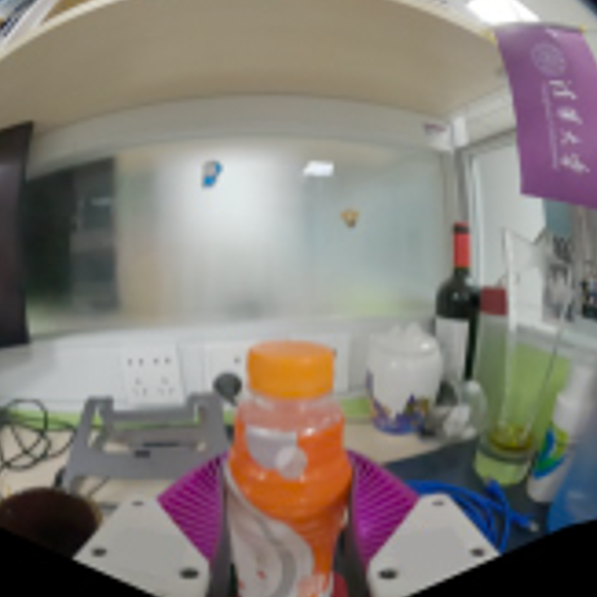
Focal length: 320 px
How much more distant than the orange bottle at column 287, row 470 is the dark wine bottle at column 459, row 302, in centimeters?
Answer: That's about 29.6cm.
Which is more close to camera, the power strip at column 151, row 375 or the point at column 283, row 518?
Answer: Pretty sure it's the point at column 283, row 518.
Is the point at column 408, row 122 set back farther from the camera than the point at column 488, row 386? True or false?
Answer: true
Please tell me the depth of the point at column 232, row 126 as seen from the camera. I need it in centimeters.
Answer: Around 38.4cm.
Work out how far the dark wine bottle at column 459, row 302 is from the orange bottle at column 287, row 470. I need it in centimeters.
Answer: The distance is about 37.3cm.
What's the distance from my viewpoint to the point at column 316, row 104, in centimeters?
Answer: About 39.5cm from the camera.
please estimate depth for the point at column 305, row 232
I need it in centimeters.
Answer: 43.5cm or so.
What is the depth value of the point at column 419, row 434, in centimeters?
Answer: About 38.3cm from the camera.
